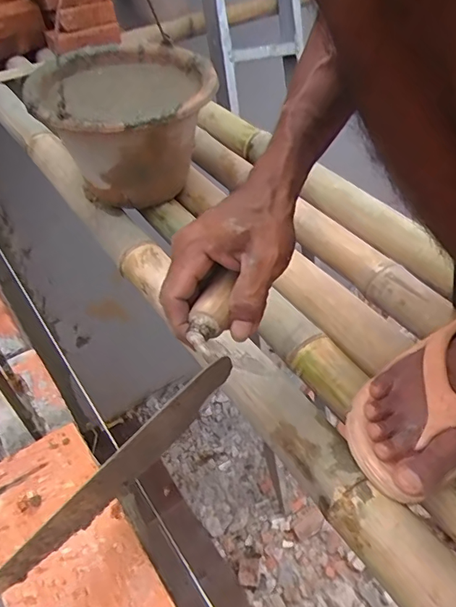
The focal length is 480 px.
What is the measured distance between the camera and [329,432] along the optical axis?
0.458 metres

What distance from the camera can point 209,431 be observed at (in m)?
2.682

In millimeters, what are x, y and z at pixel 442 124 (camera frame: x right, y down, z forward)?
(109, -91, 242)

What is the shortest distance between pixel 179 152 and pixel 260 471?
2136mm

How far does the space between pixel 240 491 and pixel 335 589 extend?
601mm

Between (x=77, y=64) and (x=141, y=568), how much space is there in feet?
2.193

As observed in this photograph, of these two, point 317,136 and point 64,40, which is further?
point 64,40

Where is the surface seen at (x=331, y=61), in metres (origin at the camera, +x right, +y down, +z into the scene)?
(0.080, -0.187, 0.367)

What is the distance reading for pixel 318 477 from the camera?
1.425 feet

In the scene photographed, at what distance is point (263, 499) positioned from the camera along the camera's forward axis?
94.37 inches

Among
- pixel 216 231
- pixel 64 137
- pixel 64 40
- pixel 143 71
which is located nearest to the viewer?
pixel 216 231

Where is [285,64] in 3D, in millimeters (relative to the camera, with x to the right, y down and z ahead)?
(205, -852, 1699)

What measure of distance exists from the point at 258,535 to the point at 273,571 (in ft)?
0.555

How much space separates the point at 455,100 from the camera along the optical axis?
0.229 meters

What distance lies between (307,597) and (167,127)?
2.168m

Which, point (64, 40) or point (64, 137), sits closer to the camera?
point (64, 137)

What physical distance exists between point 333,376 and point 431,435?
12.1 cm

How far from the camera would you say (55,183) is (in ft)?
2.778

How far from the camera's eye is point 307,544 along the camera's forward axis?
7.430 feet

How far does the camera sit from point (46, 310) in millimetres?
2085

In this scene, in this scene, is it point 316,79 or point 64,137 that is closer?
point 316,79

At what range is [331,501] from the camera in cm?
42.4

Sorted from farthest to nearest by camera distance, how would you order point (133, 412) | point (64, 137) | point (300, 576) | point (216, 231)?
1. point (133, 412)
2. point (300, 576)
3. point (64, 137)
4. point (216, 231)
